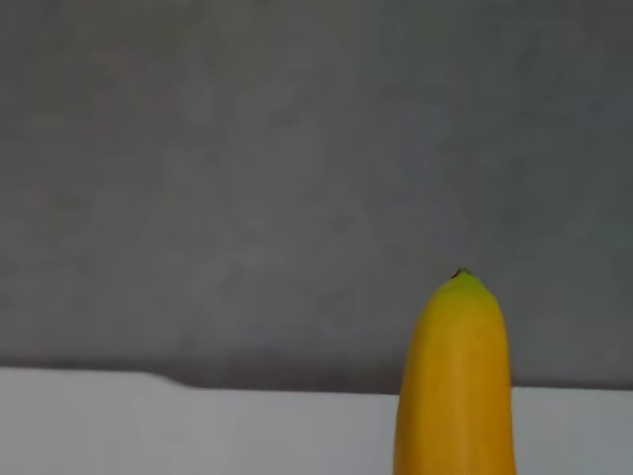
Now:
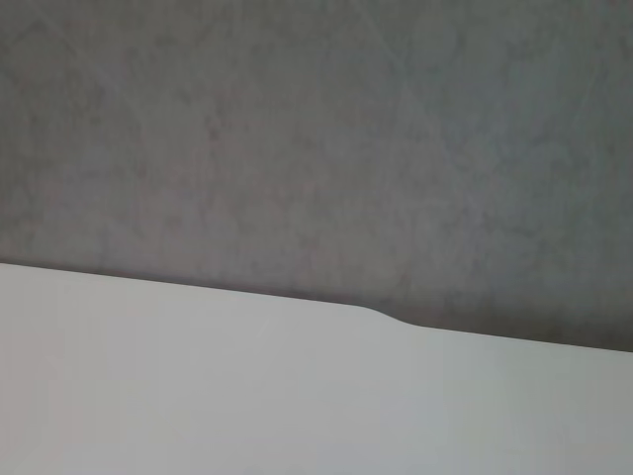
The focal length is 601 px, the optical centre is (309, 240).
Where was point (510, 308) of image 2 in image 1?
[297, 354]
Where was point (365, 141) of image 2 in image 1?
[128, 200]
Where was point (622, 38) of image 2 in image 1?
[366, 102]
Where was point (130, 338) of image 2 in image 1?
out of view
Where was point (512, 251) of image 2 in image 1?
[292, 301]
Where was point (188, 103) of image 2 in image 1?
out of view
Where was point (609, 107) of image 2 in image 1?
[362, 165]
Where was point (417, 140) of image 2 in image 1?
[183, 198]
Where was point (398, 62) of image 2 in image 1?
[152, 123]
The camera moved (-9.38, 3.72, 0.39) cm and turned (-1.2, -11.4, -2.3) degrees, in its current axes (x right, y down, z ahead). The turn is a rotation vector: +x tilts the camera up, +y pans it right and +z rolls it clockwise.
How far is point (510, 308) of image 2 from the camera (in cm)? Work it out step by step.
Same point in image 1: (297, 354)
Lens distortion: small
With the camera's turn undone = (297, 354) rotated by (1.2, 11.4, 2.3) degrees = (413, 344)
Disparity in x = 413 - 510 = -97 px
Pixels from centre = 413 - 309 = 104 px
Depth = (focal length · move right - pixels from centre · move ahead) / disparity = (601 · (-9.38) - 104 · 0.39) / (-97) = (-5637.38 - 40.56) / (-97) = -5677.94 / (-97) = 58.5 cm
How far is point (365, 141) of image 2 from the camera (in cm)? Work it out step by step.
Same point in image 1: (128, 200)
Lens distortion: small
With the camera's turn undone = (128, 200) rotated by (1.2, 11.4, 2.3) degrees = (254, 184)
Disparity in x = 254 - 365 = -111 px
Pixels from centre = 254 - 309 = -55 px
Depth = (focal length · move right - pixels from centre · move ahead) / disparity = (601 · (-9.38) - (-55) · 0.39) / (-111) = (-5637.38 - (-21.45)) / (-111) = -5615.93 / (-111) = 50.6 cm
